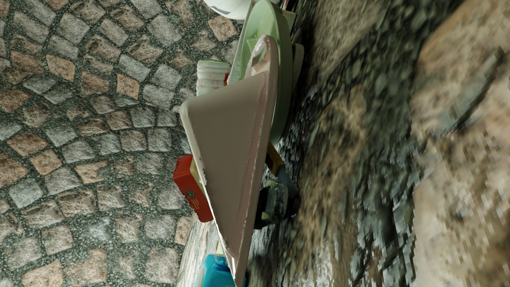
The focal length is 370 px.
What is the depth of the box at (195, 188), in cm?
90.8
